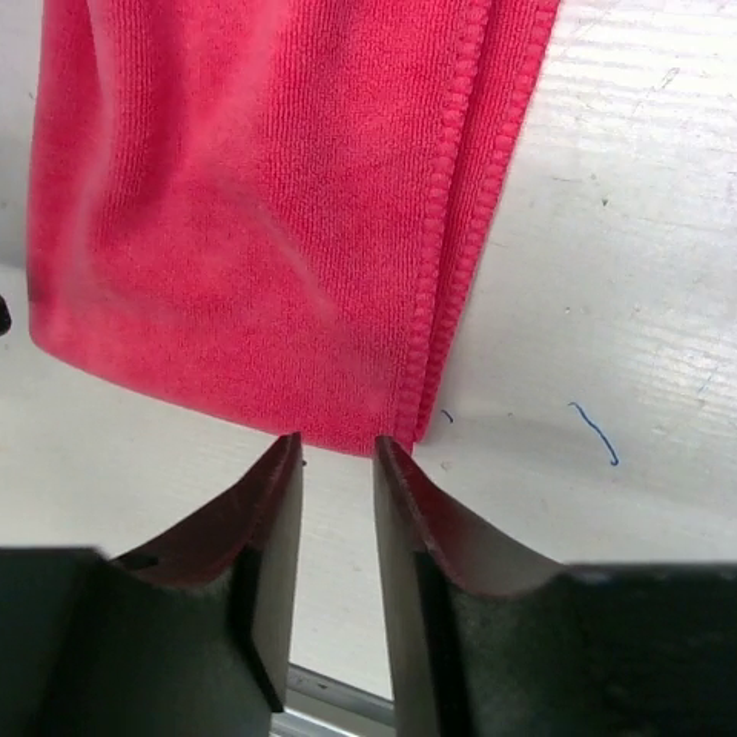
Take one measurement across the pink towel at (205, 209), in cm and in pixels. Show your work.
Actual span ≈ 14.5 cm
Edges: (29, 198), (487, 228)
Span in pixels = √((487 - 29)² + (228 - 198)²) = 459 px
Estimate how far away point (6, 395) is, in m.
0.25
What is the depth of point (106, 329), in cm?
20.2
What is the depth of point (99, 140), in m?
0.18
